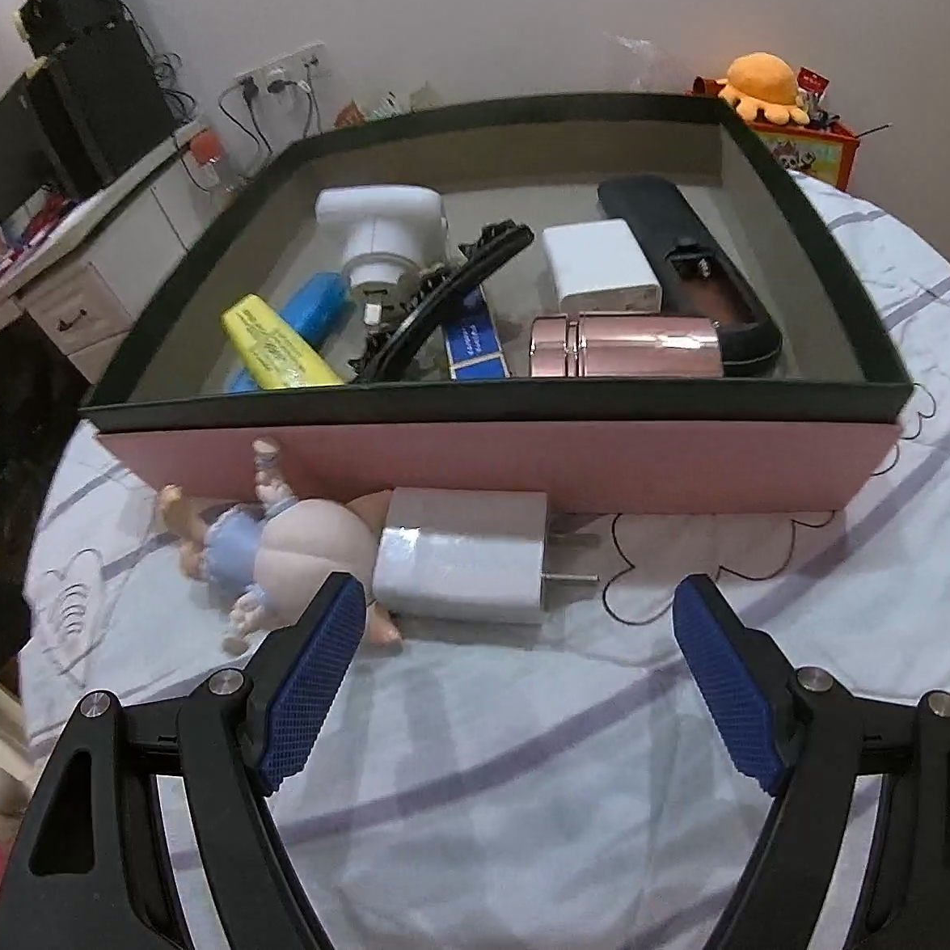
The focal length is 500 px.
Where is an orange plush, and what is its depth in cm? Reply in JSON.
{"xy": [761, 82], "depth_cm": 66.1}
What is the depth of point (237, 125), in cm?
88.7
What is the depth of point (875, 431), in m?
0.108
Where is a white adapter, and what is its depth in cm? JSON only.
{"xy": [388, 225], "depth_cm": 19.1}
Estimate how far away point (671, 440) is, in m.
0.120
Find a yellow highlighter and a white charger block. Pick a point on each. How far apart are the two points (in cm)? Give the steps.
Yellow highlighter: pixel (276, 356), depth ~ 17.8 cm
White charger block: pixel (455, 554), depth ~ 13.5 cm
Gap across the image ~ 10.2 cm
Depth gap = 17.8 - 13.5 = 4.3 cm
Distance = sqrt(gap across the image**2 + depth gap**2) = sqrt(10.2**2 + 4.3**2) = 11.1 cm
